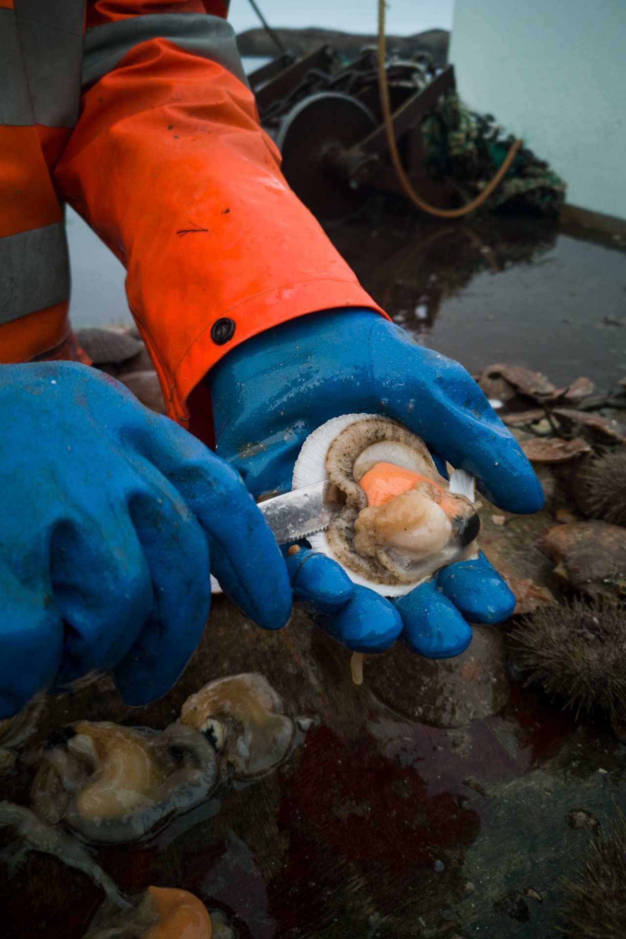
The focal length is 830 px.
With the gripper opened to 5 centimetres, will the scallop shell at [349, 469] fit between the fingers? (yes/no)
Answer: no
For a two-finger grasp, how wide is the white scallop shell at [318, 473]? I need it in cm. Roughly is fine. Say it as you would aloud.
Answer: eleven centimetres
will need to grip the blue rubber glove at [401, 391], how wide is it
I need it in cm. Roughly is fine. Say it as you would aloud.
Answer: fifteen centimetres
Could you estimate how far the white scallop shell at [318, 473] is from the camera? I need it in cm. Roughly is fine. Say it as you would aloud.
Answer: fifty-two centimetres
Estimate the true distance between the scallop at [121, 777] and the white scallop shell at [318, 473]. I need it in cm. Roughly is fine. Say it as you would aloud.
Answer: twenty-two centimetres
